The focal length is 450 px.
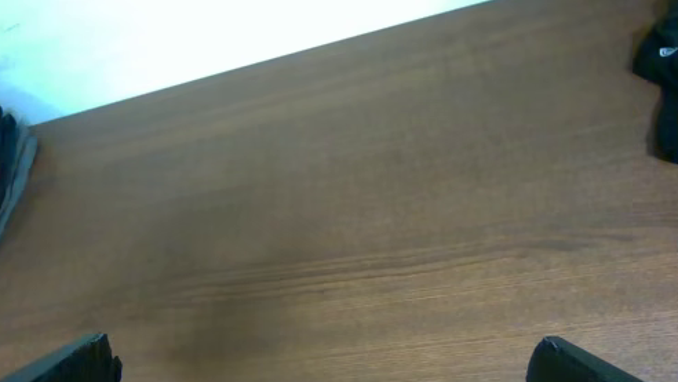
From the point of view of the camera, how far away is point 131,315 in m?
0.501

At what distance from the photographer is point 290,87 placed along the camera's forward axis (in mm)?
674

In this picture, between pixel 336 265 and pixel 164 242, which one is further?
pixel 164 242

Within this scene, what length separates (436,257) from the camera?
0.453 m

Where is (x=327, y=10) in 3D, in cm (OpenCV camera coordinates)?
(-1.8, -27.1, 67.3)

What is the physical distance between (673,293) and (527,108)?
248 mm

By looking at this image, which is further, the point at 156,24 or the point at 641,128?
the point at 156,24

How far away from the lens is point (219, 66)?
738mm

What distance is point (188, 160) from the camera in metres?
0.635

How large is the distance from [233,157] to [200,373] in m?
0.286

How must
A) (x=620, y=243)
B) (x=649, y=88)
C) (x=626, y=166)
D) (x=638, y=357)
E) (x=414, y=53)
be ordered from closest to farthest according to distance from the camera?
(x=638, y=357), (x=620, y=243), (x=626, y=166), (x=649, y=88), (x=414, y=53)

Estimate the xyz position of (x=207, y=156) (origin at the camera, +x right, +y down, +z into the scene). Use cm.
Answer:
(-18.7, -4.9, 62.9)

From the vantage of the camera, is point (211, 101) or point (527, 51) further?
point (211, 101)

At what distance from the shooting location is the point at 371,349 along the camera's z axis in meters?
0.414

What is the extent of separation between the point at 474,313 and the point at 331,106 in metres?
0.341

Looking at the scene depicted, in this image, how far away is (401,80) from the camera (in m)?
0.622

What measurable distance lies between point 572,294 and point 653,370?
3.06 inches

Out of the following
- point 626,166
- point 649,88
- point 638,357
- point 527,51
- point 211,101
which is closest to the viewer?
point 638,357

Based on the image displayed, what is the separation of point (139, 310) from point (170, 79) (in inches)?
16.32

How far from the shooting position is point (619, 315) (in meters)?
0.383

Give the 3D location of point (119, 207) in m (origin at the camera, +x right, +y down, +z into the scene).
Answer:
(-0.307, 0.023, 0.611)

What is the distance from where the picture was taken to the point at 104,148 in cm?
70.4

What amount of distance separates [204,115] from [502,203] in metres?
0.455
